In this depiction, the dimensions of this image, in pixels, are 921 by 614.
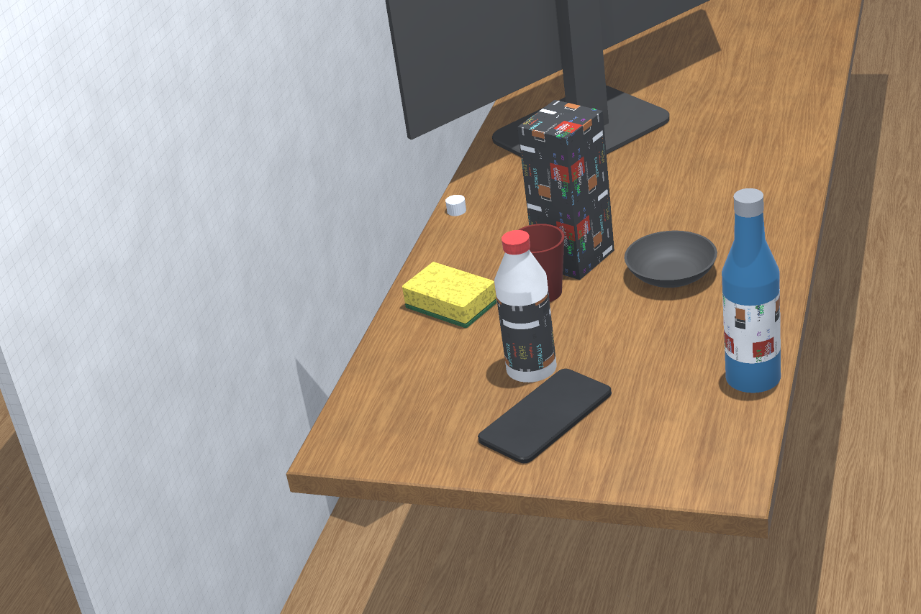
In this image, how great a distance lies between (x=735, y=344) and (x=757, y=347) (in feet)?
0.08

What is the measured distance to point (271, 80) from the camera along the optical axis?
2299 mm

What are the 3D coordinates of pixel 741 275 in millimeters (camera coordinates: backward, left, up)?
(-1614, -292, 33)

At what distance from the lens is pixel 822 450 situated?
8.523ft

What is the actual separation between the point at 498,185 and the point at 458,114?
120 millimetres

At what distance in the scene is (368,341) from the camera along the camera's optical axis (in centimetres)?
186.4

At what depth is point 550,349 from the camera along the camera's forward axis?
5.730ft

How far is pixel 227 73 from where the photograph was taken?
215.7cm

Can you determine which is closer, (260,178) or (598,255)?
(598,255)

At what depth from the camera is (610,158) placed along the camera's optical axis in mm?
2164

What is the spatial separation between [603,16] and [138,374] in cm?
81.3

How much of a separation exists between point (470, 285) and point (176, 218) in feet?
1.41

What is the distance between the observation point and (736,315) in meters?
1.64

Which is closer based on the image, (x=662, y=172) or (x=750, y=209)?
(x=750, y=209)

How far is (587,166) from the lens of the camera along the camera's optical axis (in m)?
1.86

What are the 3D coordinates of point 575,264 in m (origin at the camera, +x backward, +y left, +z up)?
(-1.908, -0.141, 0.053)

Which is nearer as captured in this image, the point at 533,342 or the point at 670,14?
the point at 533,342
